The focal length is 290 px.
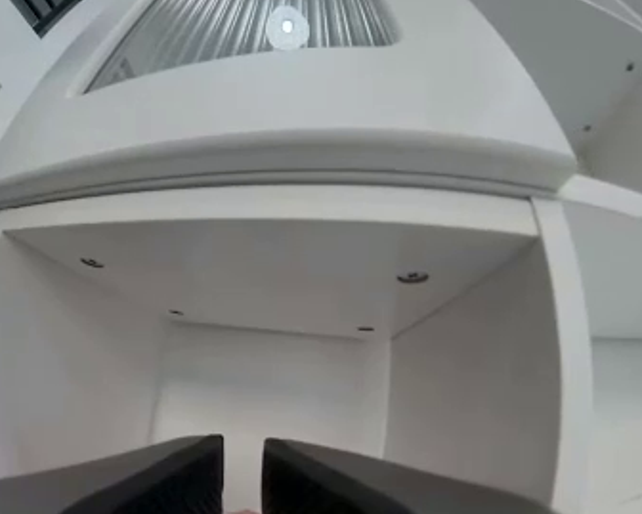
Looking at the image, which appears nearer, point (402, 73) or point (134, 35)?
point (402, 73)

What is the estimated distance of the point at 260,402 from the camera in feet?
0.892

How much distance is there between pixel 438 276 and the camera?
142mm

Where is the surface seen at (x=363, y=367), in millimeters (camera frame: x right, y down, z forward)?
(48, 113, 291)

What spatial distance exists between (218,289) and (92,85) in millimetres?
154

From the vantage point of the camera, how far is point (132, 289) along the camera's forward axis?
188 mm

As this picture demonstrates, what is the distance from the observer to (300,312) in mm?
220

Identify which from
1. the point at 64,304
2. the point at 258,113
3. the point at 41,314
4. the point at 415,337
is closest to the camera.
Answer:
the point at 258,113

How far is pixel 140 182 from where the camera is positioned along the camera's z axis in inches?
4.17

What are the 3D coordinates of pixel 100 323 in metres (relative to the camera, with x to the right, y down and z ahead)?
(-0.173, 0.051, 0.180)

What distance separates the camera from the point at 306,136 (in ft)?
0.314

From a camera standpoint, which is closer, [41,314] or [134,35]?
[41,314]

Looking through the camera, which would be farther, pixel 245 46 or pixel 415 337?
pixel 415 337

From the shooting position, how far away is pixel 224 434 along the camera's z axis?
0.834 ft

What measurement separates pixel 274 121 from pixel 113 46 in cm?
16.4

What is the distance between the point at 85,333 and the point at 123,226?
0.126m

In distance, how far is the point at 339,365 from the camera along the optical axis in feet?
0.956

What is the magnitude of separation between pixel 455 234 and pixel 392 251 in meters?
0.026

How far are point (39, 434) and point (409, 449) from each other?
0.274 meters

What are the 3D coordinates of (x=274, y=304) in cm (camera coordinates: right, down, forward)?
(-3.3, 3.5, 20.6)

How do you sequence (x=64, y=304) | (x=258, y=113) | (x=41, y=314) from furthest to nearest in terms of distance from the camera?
(x=64, y=304) → (x=41, y=314) → (x=258, y=113)

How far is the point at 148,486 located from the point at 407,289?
0.148 metres

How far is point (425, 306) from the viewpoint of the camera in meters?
0.189
